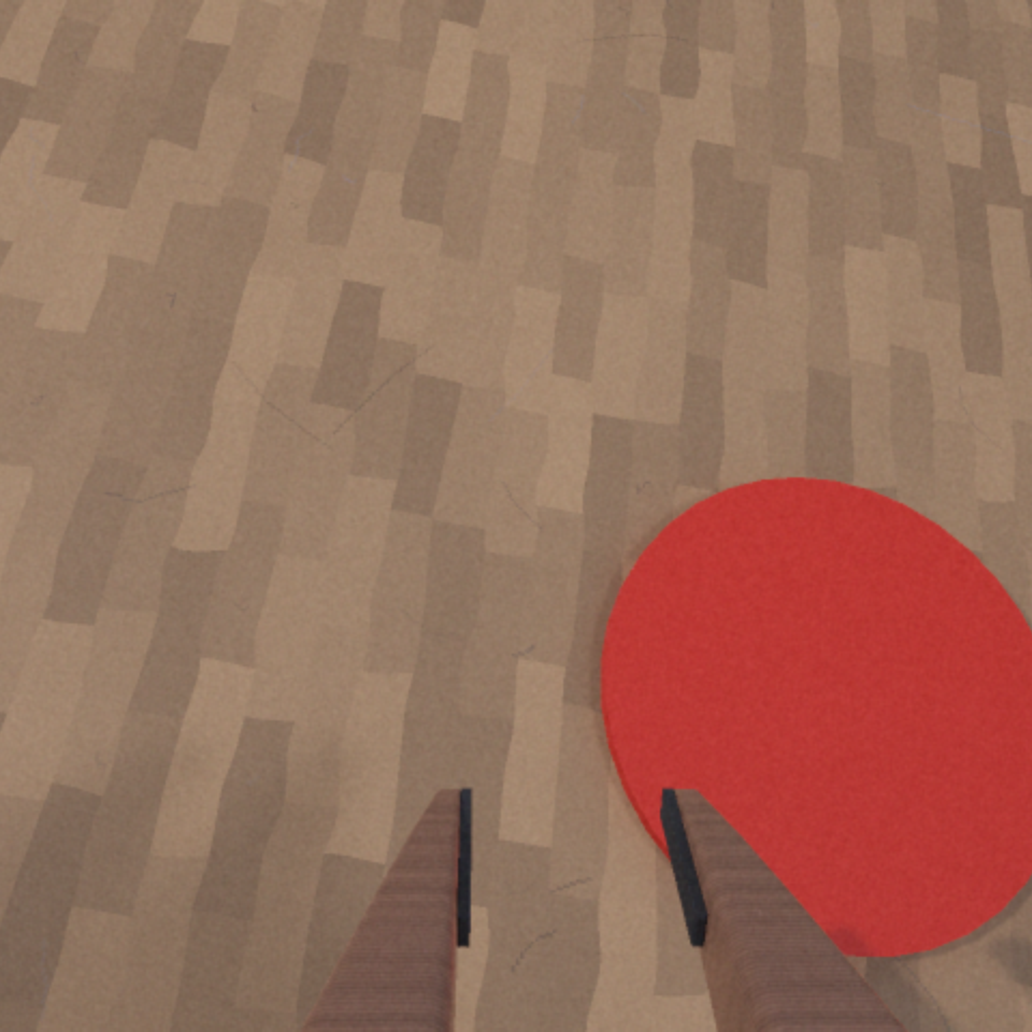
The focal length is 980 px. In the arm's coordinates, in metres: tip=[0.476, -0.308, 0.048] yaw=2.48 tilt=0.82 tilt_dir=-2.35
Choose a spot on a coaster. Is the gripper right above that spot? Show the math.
Coaster: pixel (839, 706)
Where the gripper would land if lowered vertically: (488, 848)
Error right in the image ≈ 0.070 m
Error up in the image ≈ 0.027 m
Image right, in the arm's axes = (cos(yaw), sin(yaw)) = (cos(2.48), sin(2.48)) = (-0.789, 0.614)
Image up, in the arm's axes = (-sin(yaw), cos(yaw)) = (-0.614, -0.789)
Move = error right × image right + error up × image up = 0.070 × (-0.789, 0.614) + 0.027 × (-0.614, -0.789) = (-0.072, 0.022) m
Goal = tip + move = (0.476, -0.308) + (-0.072, 0.022) = (0.404, -0.286) m
Length of the move = √((-0.072)² + 0.022²) = 0.075 m
Lined up (within 0.02 m)? 0.075 ≥ 0.02, so no
